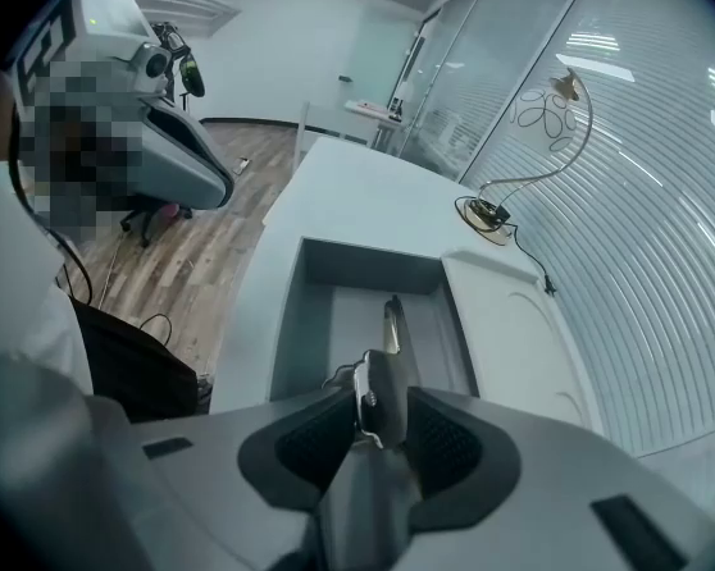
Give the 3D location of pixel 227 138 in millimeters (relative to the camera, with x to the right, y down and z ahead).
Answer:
(-1967, -2138, 2213)

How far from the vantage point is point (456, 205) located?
1.403 ft

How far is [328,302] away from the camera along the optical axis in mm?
187

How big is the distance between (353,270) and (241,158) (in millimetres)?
2687

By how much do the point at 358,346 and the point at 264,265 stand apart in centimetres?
12.5

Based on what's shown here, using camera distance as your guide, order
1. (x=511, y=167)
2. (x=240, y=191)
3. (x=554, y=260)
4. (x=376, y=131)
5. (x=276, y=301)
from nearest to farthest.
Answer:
(x=276, y=301) → (x=554, y=260) → (x=511, y=167) → (x=376, y=131) → (x=240, y=191)

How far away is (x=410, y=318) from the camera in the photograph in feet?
0.628

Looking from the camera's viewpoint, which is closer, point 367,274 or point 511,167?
point 367,274

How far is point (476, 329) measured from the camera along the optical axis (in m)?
0.122

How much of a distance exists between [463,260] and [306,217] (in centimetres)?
20.4

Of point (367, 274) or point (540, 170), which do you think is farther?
point (540, 170)

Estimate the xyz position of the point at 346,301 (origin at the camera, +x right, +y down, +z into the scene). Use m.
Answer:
(-0.011, 0.016, 0.192)

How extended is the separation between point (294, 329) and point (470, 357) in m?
0.133

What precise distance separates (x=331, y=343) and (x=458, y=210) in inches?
17.22

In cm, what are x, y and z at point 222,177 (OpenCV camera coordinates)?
(-8.9, -6.9, 10.5)

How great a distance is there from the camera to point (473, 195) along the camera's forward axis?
0.576 metres

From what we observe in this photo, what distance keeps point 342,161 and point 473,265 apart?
1.275ft

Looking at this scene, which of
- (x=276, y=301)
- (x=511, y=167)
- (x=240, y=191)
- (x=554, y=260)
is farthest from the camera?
(x=240, y=191)

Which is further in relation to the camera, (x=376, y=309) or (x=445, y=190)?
(x=445, y=190)

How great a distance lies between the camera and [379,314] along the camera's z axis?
0.192 meters

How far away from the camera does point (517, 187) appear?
0.476 m

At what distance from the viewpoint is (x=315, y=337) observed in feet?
0.542

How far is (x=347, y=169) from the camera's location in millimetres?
382
